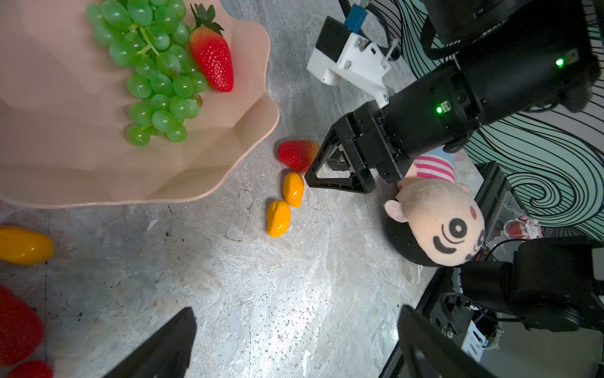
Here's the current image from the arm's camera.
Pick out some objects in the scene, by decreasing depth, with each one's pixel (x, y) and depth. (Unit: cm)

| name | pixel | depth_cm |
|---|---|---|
| small yellow mango | [293, 186] | 24.8 |
| small yellow mango | [279, 212] | 23.3 |
| red strawberry | [211, 52] | 20.9 |
| green grape bunch | [149, 37] | 19.6 |
| pink bowl | [65, 103] | 18.7 |

